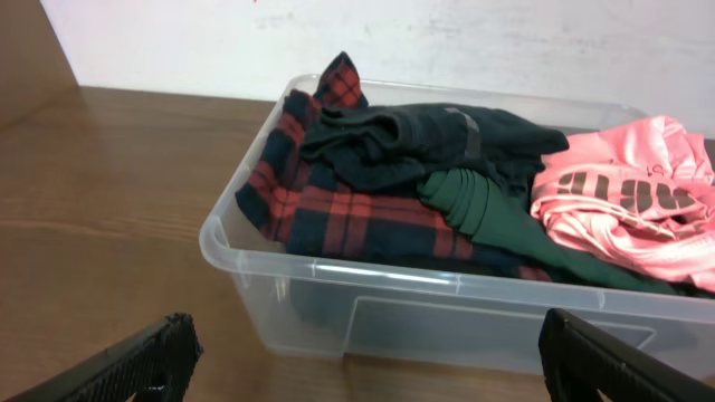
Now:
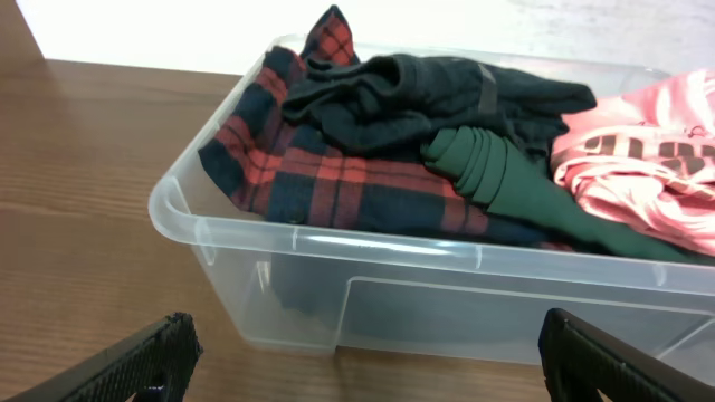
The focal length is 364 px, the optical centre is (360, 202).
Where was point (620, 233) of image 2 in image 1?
[584, 260]
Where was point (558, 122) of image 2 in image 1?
[535, 162]
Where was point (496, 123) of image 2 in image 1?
[480, 166]
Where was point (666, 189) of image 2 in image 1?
[621, 223]
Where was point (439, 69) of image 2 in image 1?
[431, 124]
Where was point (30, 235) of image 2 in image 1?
[80, 252]
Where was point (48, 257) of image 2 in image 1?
[96, 272]
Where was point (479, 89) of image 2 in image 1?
[465, 139]
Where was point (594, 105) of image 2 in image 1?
[567, 147]
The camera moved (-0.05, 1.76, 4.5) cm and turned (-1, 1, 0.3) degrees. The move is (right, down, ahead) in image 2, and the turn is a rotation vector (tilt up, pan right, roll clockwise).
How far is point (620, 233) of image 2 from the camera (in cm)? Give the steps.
Same point in image 1: (584, 260)
Lens distortion: small
Without the rotation = (584, 260) rotated by (1, -1, -0.3) degrees = (575, 252)
Disparity in x = 575 - 620 = -45 px
Pixels from centre = 575 - 360 = 215 px
Depth = (focal length * move right - pixels from centre * move ahead) / disparity = (364 * (-0.05) - 215 * 4.5) / (-45) = (-18.2 - 967.5) / (-45) = -985.7 / (-45) = 21.9 cm
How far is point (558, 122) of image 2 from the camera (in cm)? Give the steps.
Same point in image 1: (535, 162)
Lens distortion: small
Without the rotation = (535, 162) rotated by (1, -1, -0.3) degrees = (527, 155)
Disparity in y = 155 - 122 = 33 px
Pixels from centre = 155 - 202 = -47 px
Depth = (focal length * move down - pixels from centre * move ahead) / disparity = (364 * 1.76 - (-47) * 4.5) / 33 = (640.64 - (-211.5)) / 33 = 852.14 / 33 = 25.8 cm
